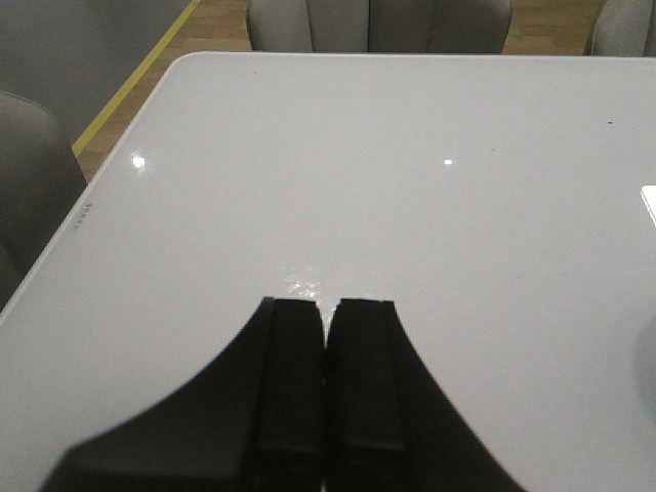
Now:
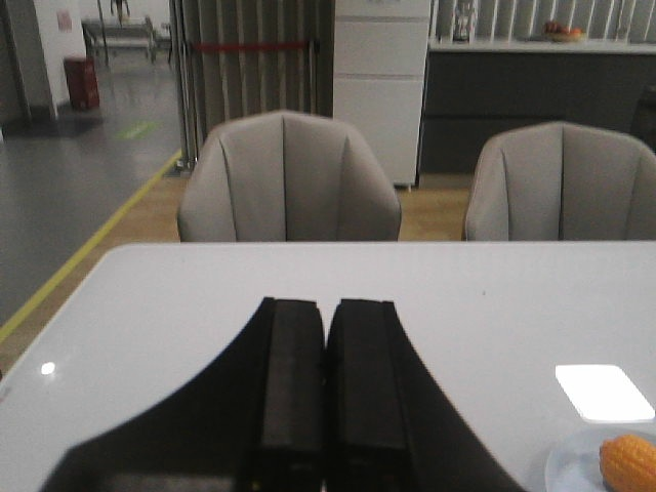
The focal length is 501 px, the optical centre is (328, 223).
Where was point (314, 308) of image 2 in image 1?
on the gripper
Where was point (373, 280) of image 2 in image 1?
[472, 104]
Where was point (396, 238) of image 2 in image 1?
[500, 49]
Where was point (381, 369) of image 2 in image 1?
on the gripper
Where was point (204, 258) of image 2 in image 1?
[278, 71]
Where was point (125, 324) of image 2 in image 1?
[198, 145]
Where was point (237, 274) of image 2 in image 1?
[314, 91]
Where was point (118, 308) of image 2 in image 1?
[190, 126]
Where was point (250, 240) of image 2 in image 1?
[327, 50]
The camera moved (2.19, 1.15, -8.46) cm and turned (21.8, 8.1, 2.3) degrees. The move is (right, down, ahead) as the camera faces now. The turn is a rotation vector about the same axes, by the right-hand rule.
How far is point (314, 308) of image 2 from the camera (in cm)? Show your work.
In image 1: it moves with the camera, so can't triangulate
Depth ≈ 11.1 cm
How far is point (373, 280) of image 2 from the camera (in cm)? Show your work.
In image 1: (472, 104)
Lens distortion: small
With the camera's turn undone = (472, 104) rotated by (-21.8, -8.1, -2.3) degrees = (394, 294)
Disparity in x = 394 − 373 = 21 px
Pixels from centre = 394 − 328 = 66 px
Depth = (focal length × move right − pixels from centre × move ahead) ÷ disparity = (501 × 2.19 − 66 × (-8.46)) ÷ 21 = (1097.19 − (-558.36)) ÷ 21 = 1655.55 ÷ 21 = 78.8 cm
